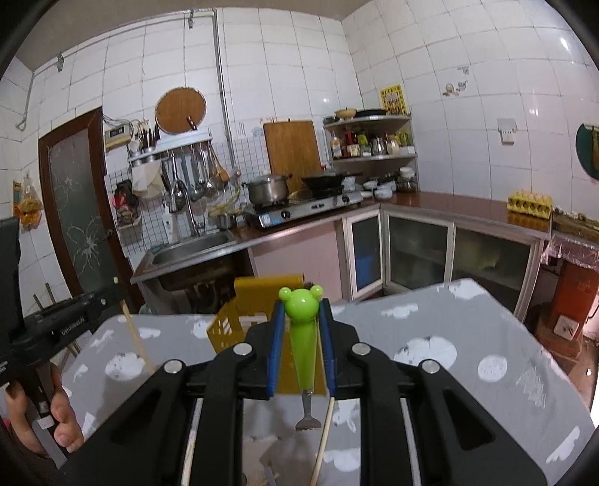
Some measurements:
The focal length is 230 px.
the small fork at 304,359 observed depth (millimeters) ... 115
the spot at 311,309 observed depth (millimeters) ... 109
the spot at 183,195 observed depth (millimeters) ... 1288
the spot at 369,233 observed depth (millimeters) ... 1480
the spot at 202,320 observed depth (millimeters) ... 496
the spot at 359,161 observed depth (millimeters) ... 1925
